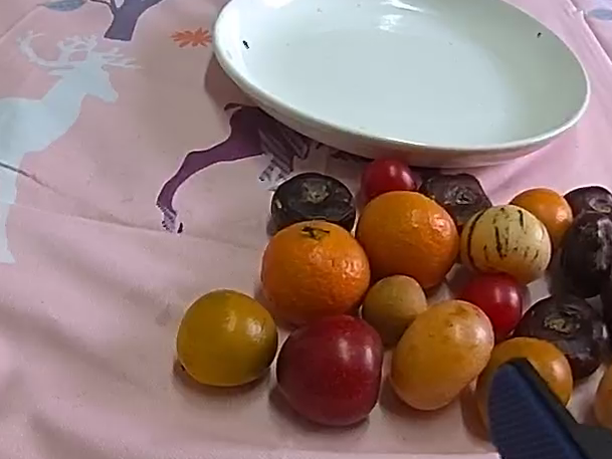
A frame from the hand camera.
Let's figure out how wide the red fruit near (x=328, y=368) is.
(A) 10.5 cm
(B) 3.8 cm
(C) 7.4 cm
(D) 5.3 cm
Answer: B
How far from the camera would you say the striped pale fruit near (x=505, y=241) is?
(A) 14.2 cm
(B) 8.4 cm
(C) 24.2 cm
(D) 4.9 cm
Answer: C
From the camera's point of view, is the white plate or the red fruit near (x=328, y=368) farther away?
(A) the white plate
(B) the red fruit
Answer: A
